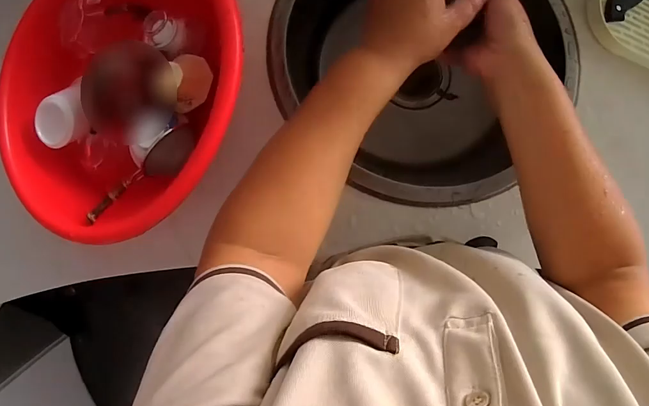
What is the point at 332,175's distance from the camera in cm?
30.9

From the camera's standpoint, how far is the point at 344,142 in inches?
12.00

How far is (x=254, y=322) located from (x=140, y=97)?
260mm

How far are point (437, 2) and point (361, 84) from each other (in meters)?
0.094

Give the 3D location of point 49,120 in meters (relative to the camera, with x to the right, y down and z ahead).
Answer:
(-0.307, -0.100, 0.355)

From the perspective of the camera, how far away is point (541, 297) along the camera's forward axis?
8.34 inches

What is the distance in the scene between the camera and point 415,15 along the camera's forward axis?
27.8cm

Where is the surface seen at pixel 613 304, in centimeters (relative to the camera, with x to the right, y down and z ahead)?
(20.5, 6.7, 21.9)

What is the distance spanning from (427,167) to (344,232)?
17.7 cm

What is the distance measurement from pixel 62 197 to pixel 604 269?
0.514 m

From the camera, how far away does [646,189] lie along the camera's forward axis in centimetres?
39.0

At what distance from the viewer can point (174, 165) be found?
38.0 cm

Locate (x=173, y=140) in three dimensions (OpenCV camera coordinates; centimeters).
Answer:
(-15.3, -6.6, 37.8)

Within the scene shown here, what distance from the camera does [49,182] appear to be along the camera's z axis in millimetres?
354

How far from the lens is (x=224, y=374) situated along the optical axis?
0.608 feet

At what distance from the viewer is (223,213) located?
0.986 feet
